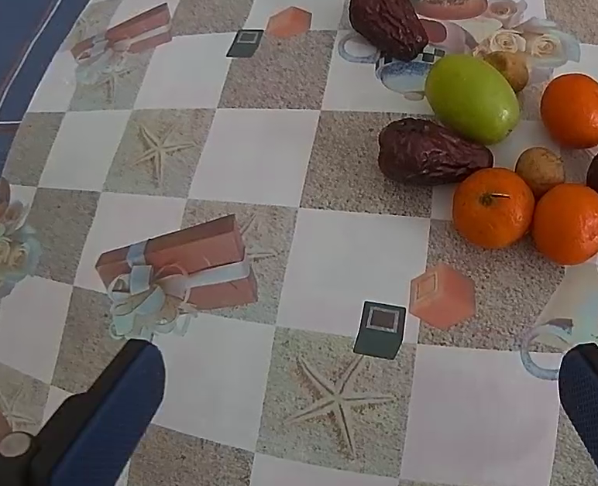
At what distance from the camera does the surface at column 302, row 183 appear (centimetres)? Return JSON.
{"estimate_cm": 24.7}
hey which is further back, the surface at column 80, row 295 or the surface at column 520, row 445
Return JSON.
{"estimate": "surface at column 80, row 295"}
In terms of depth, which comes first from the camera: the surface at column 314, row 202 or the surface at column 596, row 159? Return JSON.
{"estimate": "surface at column 596, row 159"}
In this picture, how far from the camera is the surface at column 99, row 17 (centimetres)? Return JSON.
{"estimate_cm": 35.3}
